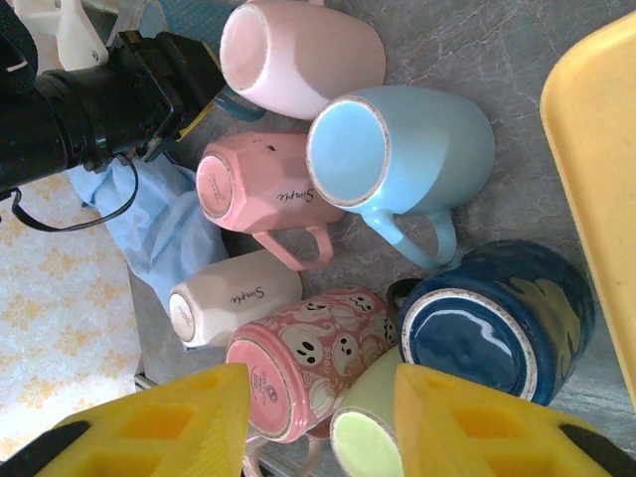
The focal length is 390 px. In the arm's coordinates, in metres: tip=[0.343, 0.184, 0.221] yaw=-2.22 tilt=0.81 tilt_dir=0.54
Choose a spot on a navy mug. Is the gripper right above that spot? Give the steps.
Navy mug: at (502, 320)
Going straight down, the gripper lands at: (542, 255)
Gap right in the image ≈ 0.002 m
Gap up in the image ≈ -0.020 m
Image right, in the arm's axes = (cos(yaw), sin(yaw)) = (cos(-2.22), sin(-2.22)) = (-0.605, -0.797)
Image up, in the arm's axes = (-sin(yaw), cos(yaw)) = (0.797, -0.605)
Move = gap right * image right + gap up * image up = 0.002 * (-0.605, -0.797) + (-0.020) * (0.797, -0.605) = (-0.017, 0.011) m
Goal = tip + move = (0.343, 0.184) + (-0.017, 0.011) = (0.326, 0.195) m
Distance to move = sqrt((-0.017)^2 + 0.011^2) = 0.02025 m
Lined up (within 0.02 m)? 0.02025 >= 0.02, so no
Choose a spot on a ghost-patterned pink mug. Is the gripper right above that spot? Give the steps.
Ghost-patterned pink mug: at (305, 352)
Going straight down, the gripper lands at: (542, 255)
Gap right in the image ≈ -0.115 m
Gap up in the image ≈ -0.071 m
Image right, in the arm's axes = (cos(yaw), sin(yaw)) = (cos(-2.22), sin(-2.22)) = (-0.605, -0.797)
Image up, in the arm's axes = (-sin(yaw), cos(yaw)) = (0.797, -0.605)
Move = gap right * image right + gap up * image up = -0.115 * (-0.605, -0.797) + (-0.071) * (0.797, -0.605) = (0.013, 0.135) m
Goal = tip + move = (0.343, 0.184) + (0.013, 0.135) = (0.356, 0.319) m
Distance to move = sqrt(0.013^2 + 0.135^2) = 0.136 m
Lined up (within 0.02 m)? 0.136 >= 0.02, so no
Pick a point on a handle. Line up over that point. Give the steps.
Handle: at (379, 219)
Going straight down, the gripper lands at: (542, 255)
Gap right in the image ≈ -0.064 m
Gap up in the image ≈ 0.022 m
Image right, in the arm's axes = (cos(yaw), sin(yaw)) = (cos(-2.22), sin(-2.22)) = (-0.605, -0.797)
Image up, in the arm's axes = (-sin(yaw), cos(yaw)) = (0.797, -0.605)
Move = gap right * image right + gap up * image up = -0.064 * (-0.605, -0.797) + 0.022 * (0.797, -0.605) = (0.056, 0.038) m
Goal = tip + move = (0.343, 0.184) + (0.056, 0.038) = (0.399, 0.222) m
Distance to move = sqrt(0.056^2 + 0.038^2) = 0.068 m
Lined up to begin with (within 0.02 m)? 0.068 >= 0.02, so no
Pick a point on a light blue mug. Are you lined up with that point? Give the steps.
Light blue mug: at (394, 149)
Going straight down, the gripper lands at: (542, 255)
Gap right in the image ≈ -0.048 m
Gap up in the image ≈ 0.059 m
Image right, in the arm's axes = (cos(yaw), sin(yaw)) = (cos(-2.22), sin(-2.22)) = (-0.605, -0.797)
Image up, in the arm's axes = (-sin(yaw), cos(yaw)) = (0.797, -0.605)
Move = gap right * image right + gap up * image up = -0.048 * (-0.605, -0.797) + 0.059 * (0.797, -0.605) = (0.076, 0.003) m
Goal = tip + move = (0.343, 0.184) + (0.076, 0.003) = (0.419, 0.187) m
Distance to move = sqrt(0.076^2 + 0.003^2) = 0.076 m
Lined up (within 0.02 m)? 0.076 >= 0.02, so no
